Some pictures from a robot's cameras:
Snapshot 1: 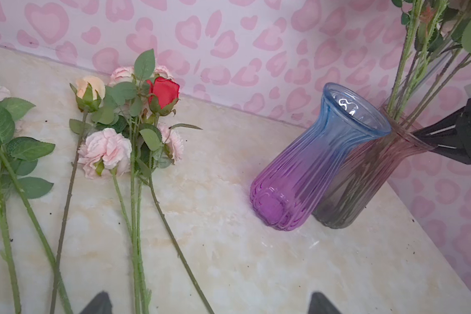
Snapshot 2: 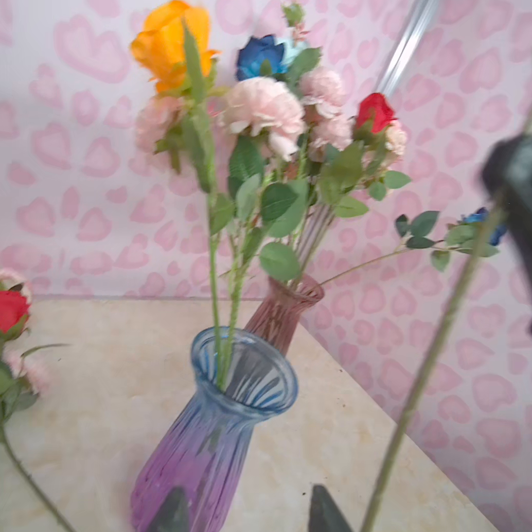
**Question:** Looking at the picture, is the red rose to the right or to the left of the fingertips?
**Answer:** Left

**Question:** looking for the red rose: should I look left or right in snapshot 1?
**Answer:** Left

